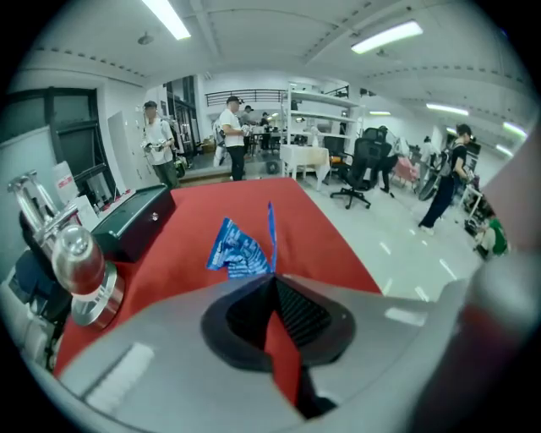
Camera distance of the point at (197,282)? 165 mm
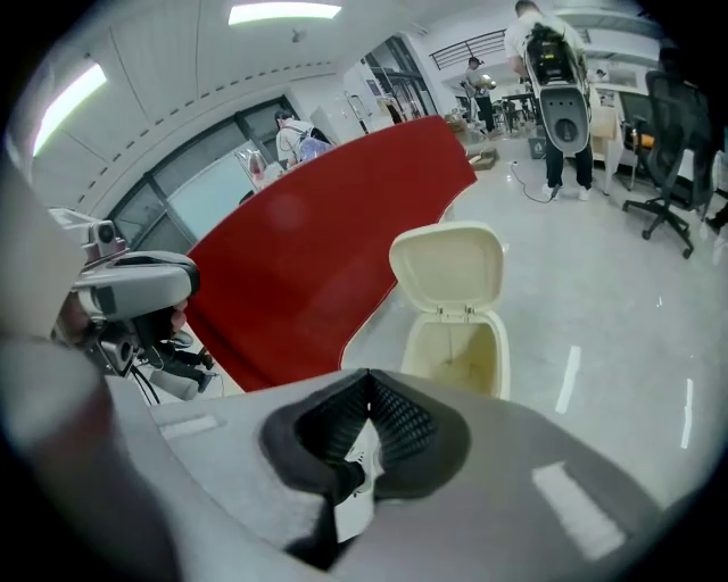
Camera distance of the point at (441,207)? 476 mm
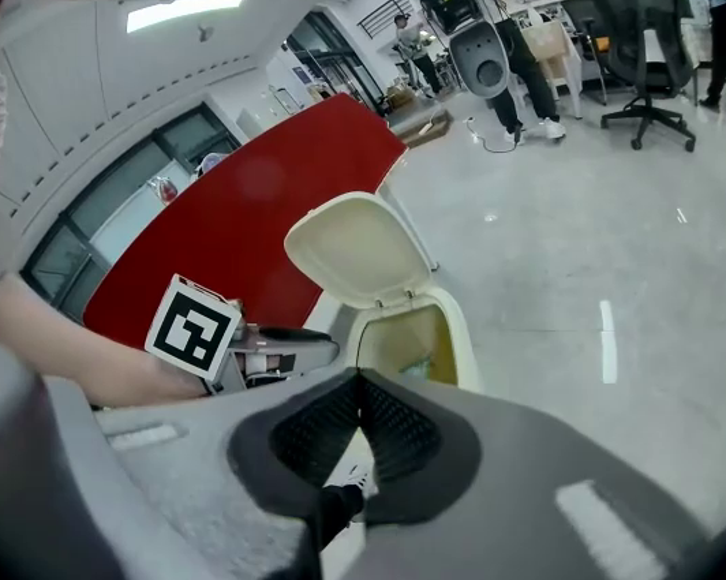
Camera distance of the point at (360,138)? 481 mm
